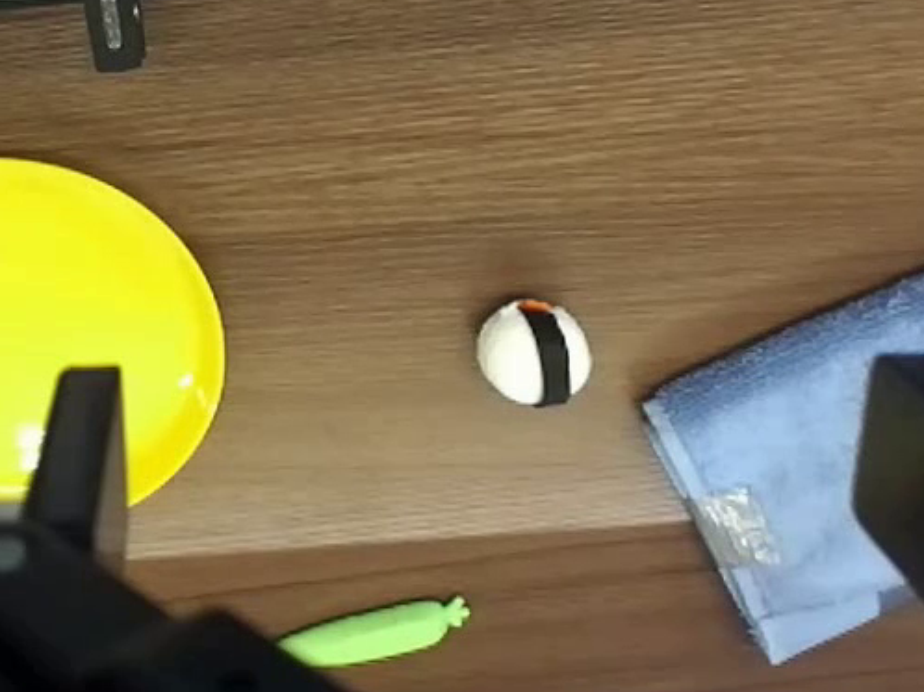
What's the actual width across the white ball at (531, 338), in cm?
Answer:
4.7 cm.
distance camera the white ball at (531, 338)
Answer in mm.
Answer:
576 mm.
